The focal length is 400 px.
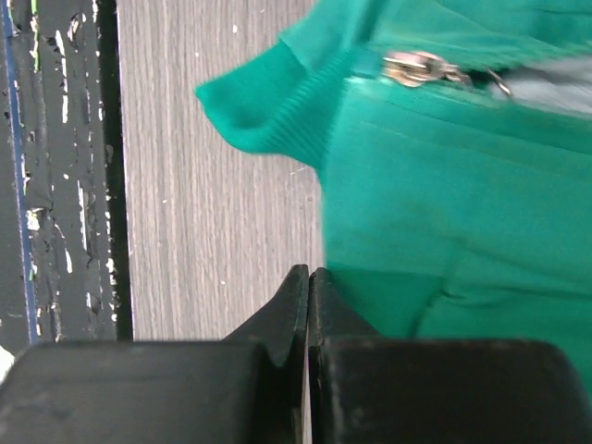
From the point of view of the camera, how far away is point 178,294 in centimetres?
21.6

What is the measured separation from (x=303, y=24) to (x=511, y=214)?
0.12 m

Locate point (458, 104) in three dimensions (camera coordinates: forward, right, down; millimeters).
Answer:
(144, 60, -43)

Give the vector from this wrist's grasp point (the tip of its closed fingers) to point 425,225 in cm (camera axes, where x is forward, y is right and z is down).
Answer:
(0.0, 4.5, -1.9)

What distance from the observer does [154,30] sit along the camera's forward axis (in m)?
0.21

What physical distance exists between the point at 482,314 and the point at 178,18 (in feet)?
0.65

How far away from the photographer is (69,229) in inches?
9.23

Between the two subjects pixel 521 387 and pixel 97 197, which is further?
pixel 97 197

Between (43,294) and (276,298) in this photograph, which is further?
(43,294)

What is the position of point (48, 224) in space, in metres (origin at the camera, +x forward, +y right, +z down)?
(0.239, -0.144, 0.001)

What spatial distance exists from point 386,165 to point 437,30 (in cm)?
5.9

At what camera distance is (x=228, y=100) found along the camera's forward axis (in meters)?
0.18

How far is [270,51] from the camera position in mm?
182

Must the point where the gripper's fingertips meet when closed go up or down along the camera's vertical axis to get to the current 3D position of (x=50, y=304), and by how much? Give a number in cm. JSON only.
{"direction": "down", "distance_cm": 2.9}

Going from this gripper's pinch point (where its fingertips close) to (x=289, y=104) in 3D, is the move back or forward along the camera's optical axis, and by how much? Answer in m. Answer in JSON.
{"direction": "forward", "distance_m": 0.025}

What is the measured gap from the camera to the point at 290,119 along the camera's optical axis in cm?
17.3

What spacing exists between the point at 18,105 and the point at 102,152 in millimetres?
62

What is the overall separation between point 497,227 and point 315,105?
0.09m

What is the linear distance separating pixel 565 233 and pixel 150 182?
193 millimetres

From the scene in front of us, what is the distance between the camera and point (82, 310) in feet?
0.78

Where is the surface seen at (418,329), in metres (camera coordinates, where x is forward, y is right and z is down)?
(0.156, 0.049, 0.043)

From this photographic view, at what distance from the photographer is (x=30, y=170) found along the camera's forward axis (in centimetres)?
23.9

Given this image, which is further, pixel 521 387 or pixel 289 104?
pixel 289 104

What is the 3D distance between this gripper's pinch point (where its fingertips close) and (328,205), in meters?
0.03

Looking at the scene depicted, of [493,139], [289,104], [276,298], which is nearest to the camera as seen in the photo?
[276,298]

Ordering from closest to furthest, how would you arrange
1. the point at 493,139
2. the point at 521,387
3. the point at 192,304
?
1. the point at 521,387
2. the point at 493,139
3. the point at 192,304

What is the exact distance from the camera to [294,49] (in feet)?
0.58
